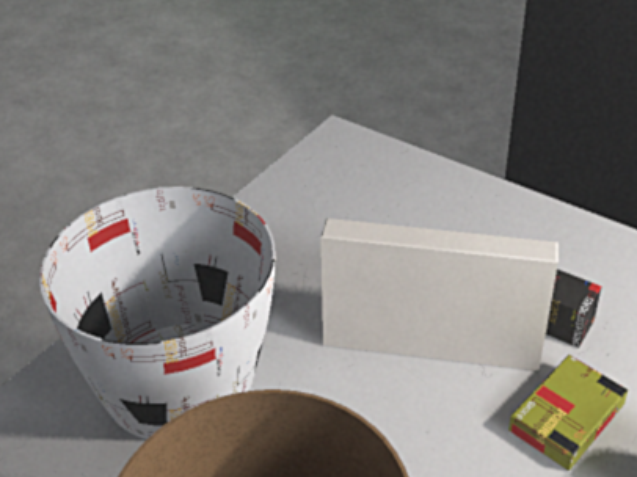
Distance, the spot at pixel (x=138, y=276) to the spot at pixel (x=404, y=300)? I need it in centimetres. 13.5 cm.
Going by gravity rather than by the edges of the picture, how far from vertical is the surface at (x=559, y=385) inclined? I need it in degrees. 90°.
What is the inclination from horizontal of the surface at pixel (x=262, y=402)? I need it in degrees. 90°.
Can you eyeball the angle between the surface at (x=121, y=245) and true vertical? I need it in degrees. 9°.
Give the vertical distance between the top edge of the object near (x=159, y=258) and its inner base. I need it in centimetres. 8.0 cm.
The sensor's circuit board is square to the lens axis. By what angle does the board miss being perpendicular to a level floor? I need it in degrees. 41°.
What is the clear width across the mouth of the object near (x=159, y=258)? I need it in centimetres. 10.0 cm.
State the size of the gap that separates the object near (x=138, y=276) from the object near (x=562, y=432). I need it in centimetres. 12.1 cm.
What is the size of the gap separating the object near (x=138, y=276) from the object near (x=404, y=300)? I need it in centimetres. 2.4 cm.
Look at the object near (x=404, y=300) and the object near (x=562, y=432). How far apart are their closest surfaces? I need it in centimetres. 0.9 cm.
